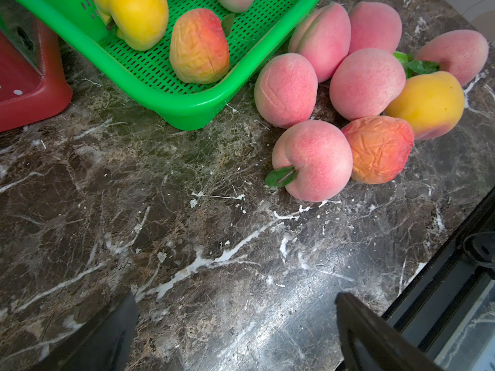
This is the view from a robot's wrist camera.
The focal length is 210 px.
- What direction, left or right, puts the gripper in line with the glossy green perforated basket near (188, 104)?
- left
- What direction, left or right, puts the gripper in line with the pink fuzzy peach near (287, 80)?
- right
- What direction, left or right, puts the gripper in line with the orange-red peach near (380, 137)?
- right
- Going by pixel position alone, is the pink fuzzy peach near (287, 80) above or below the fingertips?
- above
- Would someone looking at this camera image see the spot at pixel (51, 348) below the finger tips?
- yes
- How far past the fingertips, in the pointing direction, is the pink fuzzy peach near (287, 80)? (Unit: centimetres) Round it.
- approximately 18 centimetres
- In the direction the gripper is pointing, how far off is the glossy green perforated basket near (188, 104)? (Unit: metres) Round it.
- approximately 0.11 metres
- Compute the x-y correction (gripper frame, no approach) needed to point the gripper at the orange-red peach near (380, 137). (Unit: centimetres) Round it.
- right: 15 centimetres, then up: 3 centimetres
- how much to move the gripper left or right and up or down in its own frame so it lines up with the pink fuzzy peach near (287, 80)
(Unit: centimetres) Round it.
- right: 6 centimetres, then up: 8 centimetres
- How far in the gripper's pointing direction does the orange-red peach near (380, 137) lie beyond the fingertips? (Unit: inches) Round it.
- approximately 6 inches
